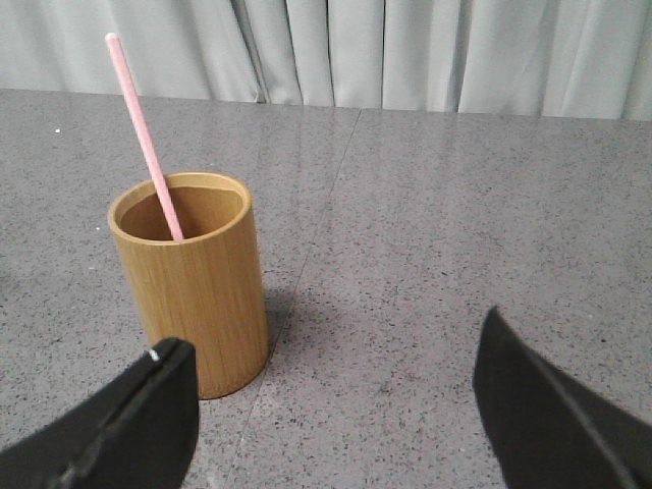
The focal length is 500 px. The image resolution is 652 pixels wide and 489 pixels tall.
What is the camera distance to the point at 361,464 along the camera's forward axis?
299 millimetres

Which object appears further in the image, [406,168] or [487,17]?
[487,17]

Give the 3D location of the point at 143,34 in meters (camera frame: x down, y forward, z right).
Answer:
(-0.293, 0.745, -0.264)

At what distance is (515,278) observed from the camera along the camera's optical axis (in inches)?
16.89

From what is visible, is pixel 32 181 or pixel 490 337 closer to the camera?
pixel 490 337

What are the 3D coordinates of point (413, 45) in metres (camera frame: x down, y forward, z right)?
(-0.254, 0.683, 0.123)

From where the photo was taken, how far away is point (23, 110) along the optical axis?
30.30 inches

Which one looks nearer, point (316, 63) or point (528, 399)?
point (528, 399)

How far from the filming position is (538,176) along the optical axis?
1.858ft

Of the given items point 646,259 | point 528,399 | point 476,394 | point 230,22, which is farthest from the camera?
point 230,22

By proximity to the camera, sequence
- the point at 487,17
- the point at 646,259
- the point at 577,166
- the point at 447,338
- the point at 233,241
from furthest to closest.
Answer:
the point at 487,17 → the point at 577,166 → the point at 646,259 → the point at 447,338 → the point at 233,241

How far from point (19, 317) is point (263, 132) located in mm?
378

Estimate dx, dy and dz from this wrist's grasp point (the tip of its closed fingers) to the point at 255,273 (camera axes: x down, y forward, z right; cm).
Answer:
(-0.6, 20.1, -4.6)

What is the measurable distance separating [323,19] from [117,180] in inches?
13.65

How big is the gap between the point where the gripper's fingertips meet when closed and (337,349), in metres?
0.260

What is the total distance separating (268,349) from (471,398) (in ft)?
0.471

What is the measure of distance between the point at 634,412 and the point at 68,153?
2.140ft

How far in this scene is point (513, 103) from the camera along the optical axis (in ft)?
2.302

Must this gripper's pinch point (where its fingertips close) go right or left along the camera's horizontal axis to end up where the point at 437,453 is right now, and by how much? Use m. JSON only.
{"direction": "right", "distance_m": 0.066}

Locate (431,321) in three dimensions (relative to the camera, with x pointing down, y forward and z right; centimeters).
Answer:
(6.9, 39.1, 8.5)

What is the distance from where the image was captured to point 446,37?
2.206ft

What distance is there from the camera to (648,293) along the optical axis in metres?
0.409

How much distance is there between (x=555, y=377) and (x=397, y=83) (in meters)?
0.671

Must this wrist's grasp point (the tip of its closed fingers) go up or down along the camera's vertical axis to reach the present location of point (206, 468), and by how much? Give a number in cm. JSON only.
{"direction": "down", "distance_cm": 10.8}

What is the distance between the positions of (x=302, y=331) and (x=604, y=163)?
0.426 metres

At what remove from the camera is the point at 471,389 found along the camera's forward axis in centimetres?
34.0

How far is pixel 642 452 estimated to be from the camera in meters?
0.067
